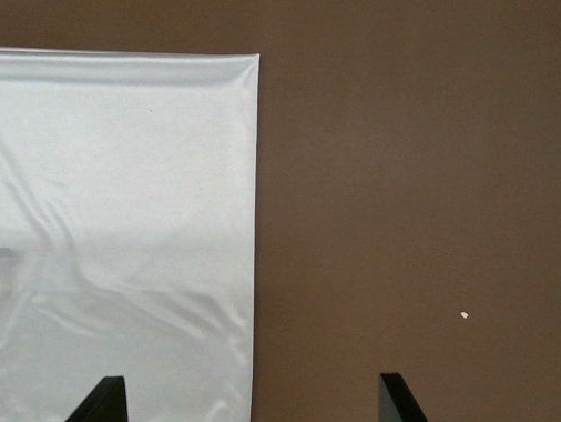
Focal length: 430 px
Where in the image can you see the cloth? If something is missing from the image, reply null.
(91, 210)
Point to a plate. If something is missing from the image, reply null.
null
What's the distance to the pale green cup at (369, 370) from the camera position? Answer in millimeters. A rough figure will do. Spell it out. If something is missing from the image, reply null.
null
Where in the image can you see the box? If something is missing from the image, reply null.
null
